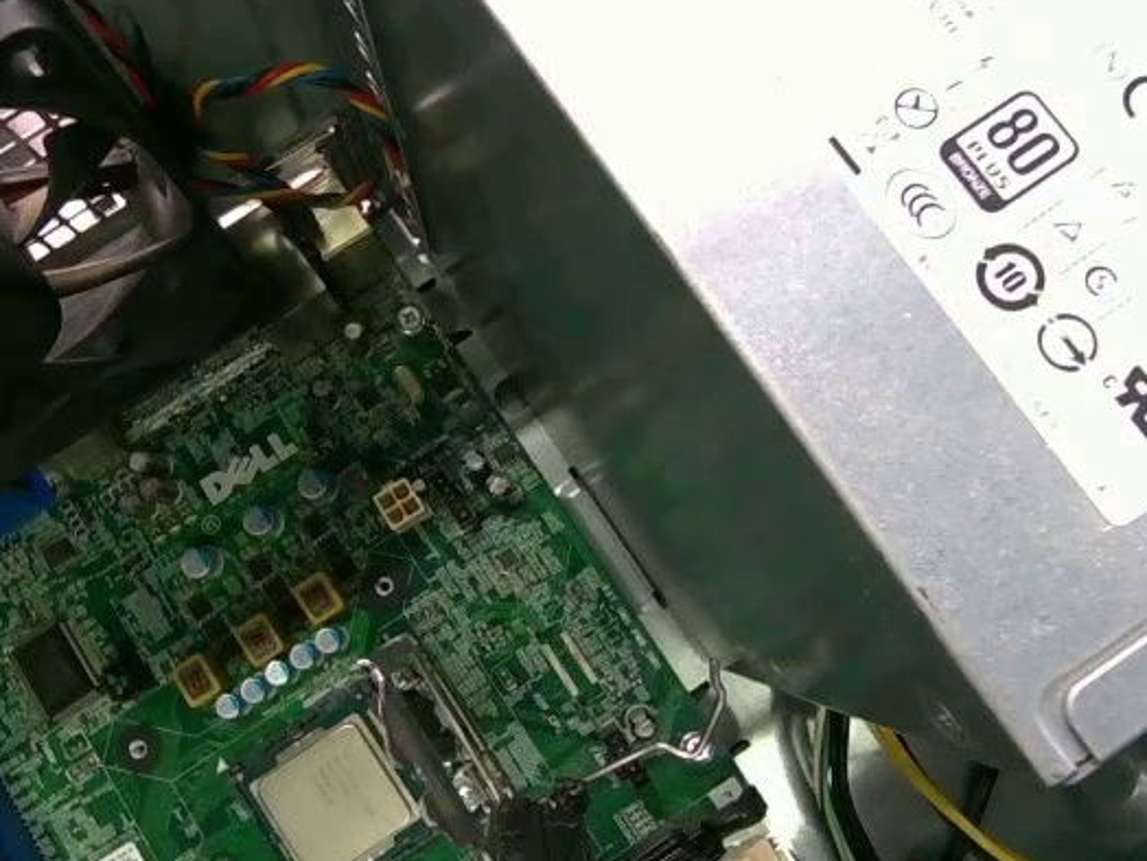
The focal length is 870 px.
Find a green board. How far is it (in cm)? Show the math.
Location: (128, 785)
Opposite edges: (33, 827), (541, 481)
Span in the image = sqrt((541 - 33)^2 + (827 - 481)^2) = 615 px
Physical span ≈ 15.8 cm
Distance = focal length * physical span / span in the image = 870 * 15.8 / 615 = 22.4 cm
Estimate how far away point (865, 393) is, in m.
0.083
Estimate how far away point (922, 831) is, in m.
0.222
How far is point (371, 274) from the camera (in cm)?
22.8
